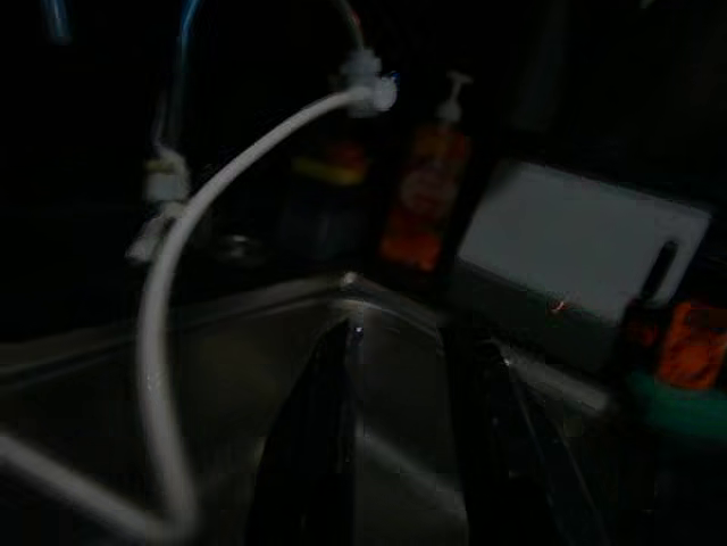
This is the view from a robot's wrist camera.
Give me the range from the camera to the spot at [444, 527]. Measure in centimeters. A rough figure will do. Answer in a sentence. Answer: That's 53 cm.
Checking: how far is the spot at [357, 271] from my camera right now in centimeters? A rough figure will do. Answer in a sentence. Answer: The depth is 64 cm.
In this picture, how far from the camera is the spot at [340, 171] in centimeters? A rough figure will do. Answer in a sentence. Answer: It's about 58 cm away.
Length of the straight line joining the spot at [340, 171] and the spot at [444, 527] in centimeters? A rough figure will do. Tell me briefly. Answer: Roughly 44 cm.
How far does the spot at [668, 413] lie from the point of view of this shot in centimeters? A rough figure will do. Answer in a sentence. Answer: It's roughly 42 cm from the lens.
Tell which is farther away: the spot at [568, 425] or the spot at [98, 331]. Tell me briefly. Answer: The spot at [568, 425].
